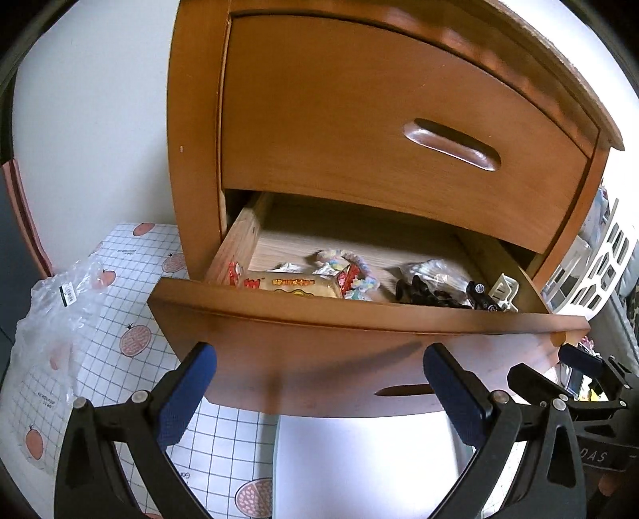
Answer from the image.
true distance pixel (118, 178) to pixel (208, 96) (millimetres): 597
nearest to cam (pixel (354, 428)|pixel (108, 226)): pixel (354, 428)
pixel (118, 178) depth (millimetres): 470
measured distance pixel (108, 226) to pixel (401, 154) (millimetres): 812
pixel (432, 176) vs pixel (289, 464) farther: pixel (289, 464)
